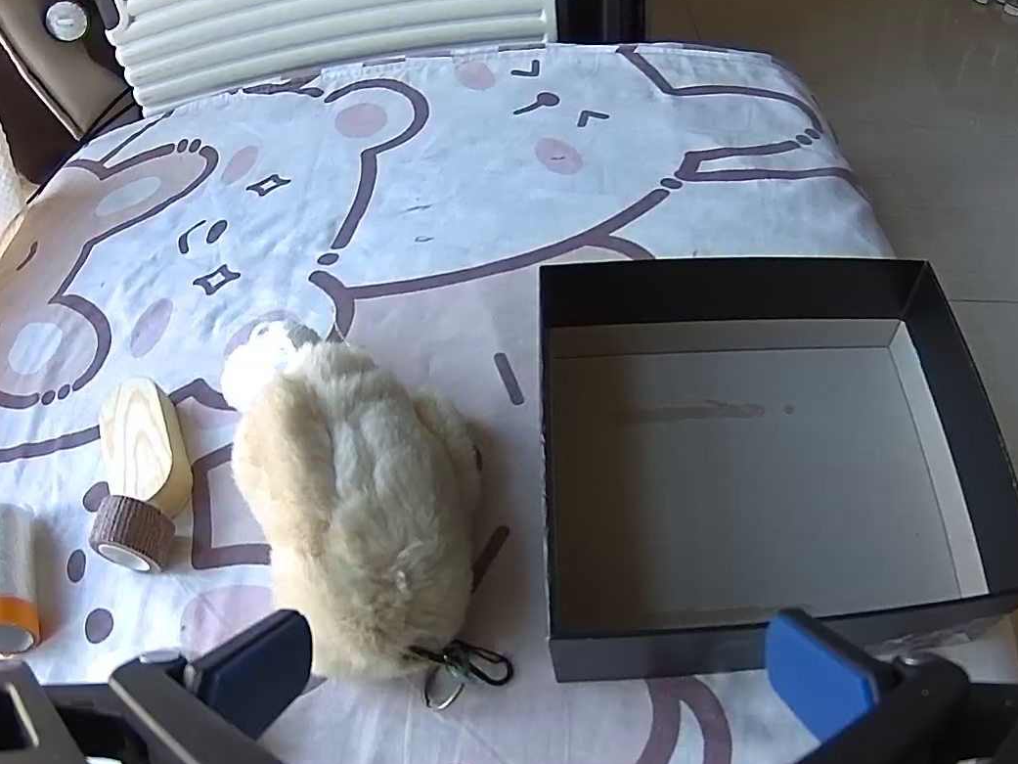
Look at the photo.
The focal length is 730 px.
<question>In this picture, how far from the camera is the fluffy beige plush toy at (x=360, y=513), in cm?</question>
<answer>27.2 cm.</answer>
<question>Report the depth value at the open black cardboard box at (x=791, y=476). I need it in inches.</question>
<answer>13.4 in.</answer>
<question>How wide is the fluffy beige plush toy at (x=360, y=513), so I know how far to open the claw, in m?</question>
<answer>0.104 m.</answer>
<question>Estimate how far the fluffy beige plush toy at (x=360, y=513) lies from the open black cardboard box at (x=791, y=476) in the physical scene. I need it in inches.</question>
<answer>8.0 in.</answer>
